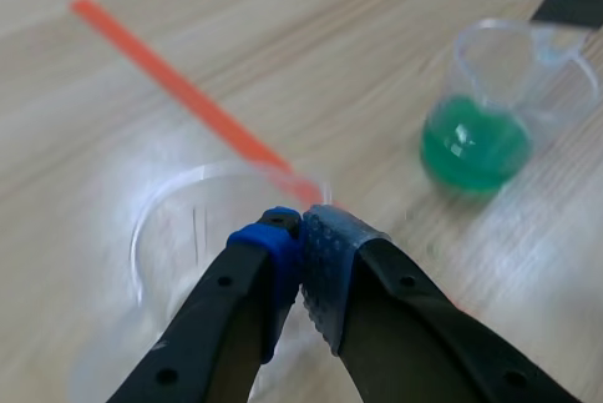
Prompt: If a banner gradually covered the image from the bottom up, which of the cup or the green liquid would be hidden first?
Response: The green liquid.

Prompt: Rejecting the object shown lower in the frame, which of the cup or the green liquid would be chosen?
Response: The cup.

